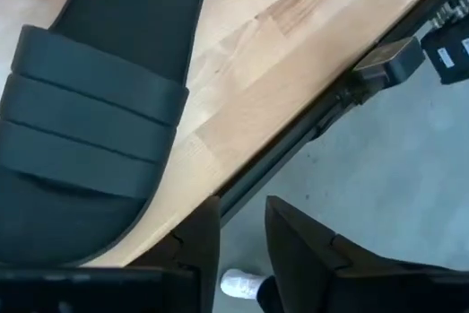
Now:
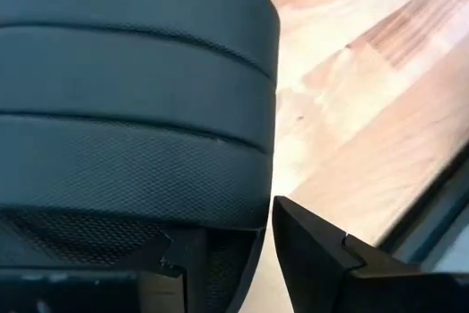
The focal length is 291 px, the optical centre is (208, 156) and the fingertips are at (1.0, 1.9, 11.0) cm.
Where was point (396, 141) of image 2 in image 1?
[277, 88]
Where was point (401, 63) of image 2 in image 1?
[290, 32]
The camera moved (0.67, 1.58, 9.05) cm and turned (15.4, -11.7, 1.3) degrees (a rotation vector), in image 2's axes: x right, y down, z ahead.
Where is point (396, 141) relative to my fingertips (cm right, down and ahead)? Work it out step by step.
In image 1: (277, 88)
Lens distortion: small
Corrected for the turn = (277, 88) rotated by (-15.4, 11.7, -1.3) degrees = (341, 163)
Shift in x = 341 - 396 = -55 px
Pixels from centre = 341 - 208 = 133 px
Depth = (focal length * move right - pixels from centre * move ahead) / shift = (291 * 0.67 - 133 * 9.05) / (-55) = (194.97 - 1203.65) / (-55) = -1008.68 / (-55) = 18.3 cm
Right of the camera ~ 12.0 cm
Down from the camera ~ -1.0 cm
Offset = (right, down, depth) - fingertips = (12.0, -1.0, 18.3) - (1.0, 1.9, 11.0) = (11.0, -2.9, 7.3) cm
Between the fingers? no
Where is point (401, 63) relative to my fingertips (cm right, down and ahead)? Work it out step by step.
In image 1: (290, 32)
Lens distortion: small
Corrected for the turn = (290, 32) rotated by (-15.4, 11.7, -1.3) degrees = (348, 109)
Shift in x = 348 - 401 = -53 px
Pixels from centre = 348 - 208 = 140 px
Depth = (focal length * move right - pixels from centre * move ahead) / shift = (291 * 0.67 - 140 * 9.05) / (-53) = (194.97 - 1267) / (-53) = -1072.03 / (-53) = 20.2 cm
Right of the camera ~ 13.6 cm
Down from the camera ~ -6.5 cm
Offset = (right, down, depth) - fingertips = (13.6, -6.5, 20.2) - (1.0, 1.9, 11.0) = (12.6, -8.4, 9.2) cm
Between the fingers? no
